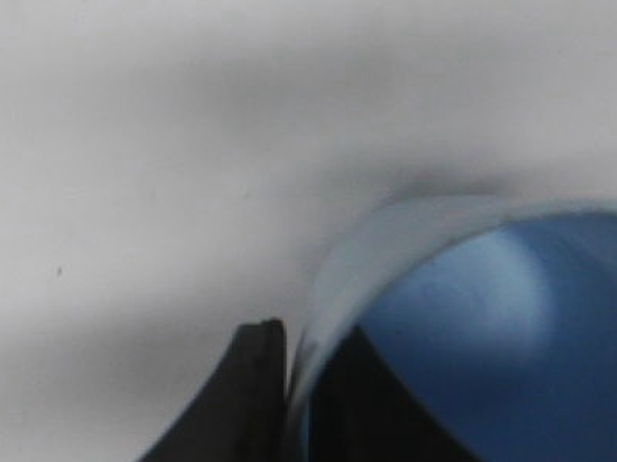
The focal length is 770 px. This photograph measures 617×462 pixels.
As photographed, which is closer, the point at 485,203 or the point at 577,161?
the point at 485,203

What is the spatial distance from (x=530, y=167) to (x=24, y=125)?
0.373 ft

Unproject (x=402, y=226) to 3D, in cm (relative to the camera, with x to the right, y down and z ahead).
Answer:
(1.9, -0.1, 15.6)

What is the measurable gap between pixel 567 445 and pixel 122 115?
0.112 metres

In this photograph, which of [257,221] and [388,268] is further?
[257,221]

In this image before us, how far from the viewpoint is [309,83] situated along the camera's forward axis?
0.170m

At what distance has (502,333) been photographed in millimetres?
164

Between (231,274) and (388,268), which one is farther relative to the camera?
(231,274)

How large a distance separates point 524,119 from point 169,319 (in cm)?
9.3

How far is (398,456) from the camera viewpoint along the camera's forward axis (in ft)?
0.255

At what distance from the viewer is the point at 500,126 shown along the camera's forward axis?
17.6 centimetres

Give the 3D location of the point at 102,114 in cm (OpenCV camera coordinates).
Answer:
(-4.5, -2.5, 16.6)

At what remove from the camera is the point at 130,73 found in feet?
0.544

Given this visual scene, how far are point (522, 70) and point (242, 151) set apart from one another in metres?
0.066

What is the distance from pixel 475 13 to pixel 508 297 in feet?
0.209

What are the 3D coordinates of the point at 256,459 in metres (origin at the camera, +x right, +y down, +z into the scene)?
(-0.005, 0.024, 0.081)

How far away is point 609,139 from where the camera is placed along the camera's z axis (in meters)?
0.180

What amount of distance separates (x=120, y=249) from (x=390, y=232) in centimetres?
6.0

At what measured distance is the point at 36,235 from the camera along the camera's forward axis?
168 millimetres

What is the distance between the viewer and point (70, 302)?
17.1 cm

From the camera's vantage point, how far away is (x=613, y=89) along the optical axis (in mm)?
178
